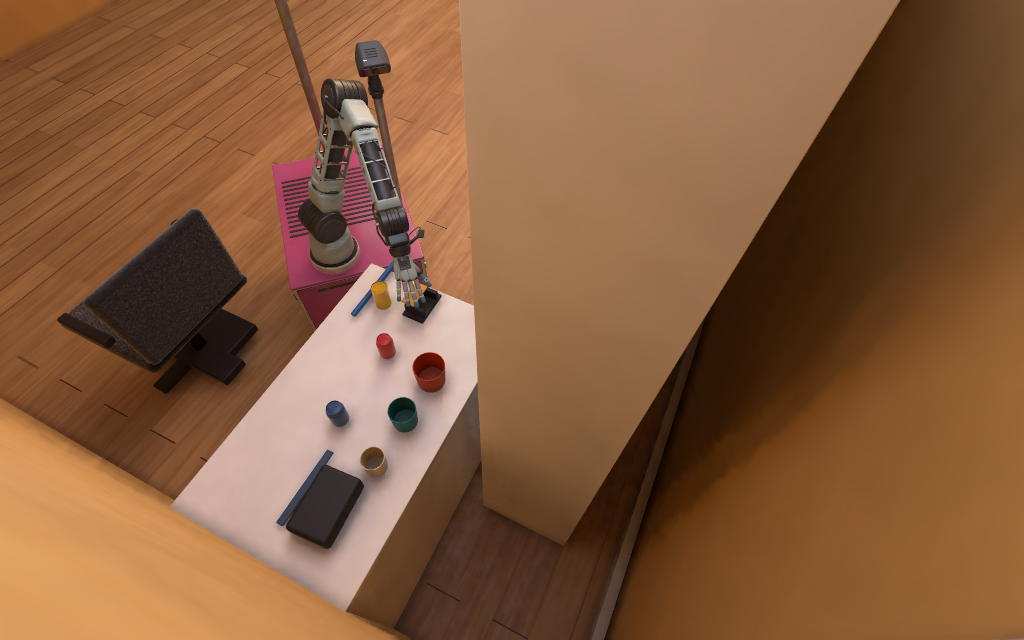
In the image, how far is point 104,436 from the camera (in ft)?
7.327

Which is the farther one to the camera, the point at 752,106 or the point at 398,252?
the point at 398,252

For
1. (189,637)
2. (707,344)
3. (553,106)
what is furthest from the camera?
(707,344)

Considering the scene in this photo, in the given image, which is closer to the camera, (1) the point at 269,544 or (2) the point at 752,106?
(2) the point at 752,106

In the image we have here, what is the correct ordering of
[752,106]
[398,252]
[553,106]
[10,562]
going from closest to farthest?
[10,562] → [752,106] → [553,106] → [398,252]

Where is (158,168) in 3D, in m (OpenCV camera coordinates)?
(-2.192, -0.939, 3.184)

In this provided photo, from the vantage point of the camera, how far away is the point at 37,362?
242.0 cm

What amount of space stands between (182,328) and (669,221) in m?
1.961

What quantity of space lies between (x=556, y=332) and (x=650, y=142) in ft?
1.357

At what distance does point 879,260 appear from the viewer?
863 millimetres

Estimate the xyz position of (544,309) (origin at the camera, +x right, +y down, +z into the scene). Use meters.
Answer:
(0.054, -0.017, 0.848)

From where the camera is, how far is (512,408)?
122.1 cm

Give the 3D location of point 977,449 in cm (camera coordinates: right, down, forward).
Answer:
(43.6, 12.1, 48.1)

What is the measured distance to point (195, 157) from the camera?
10.667 ft

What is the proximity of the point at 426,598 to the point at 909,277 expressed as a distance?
1.856 meters

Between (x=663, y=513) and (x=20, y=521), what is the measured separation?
1725 mm

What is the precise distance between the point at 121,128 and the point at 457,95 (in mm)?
2234

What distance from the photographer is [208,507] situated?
135.8 centimetres

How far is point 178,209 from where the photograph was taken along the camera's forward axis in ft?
9.832

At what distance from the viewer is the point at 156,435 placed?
224.3cm

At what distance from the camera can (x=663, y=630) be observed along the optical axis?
1.208m

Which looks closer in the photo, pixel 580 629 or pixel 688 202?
pixel 688 202

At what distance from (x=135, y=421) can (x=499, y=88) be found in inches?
97.77
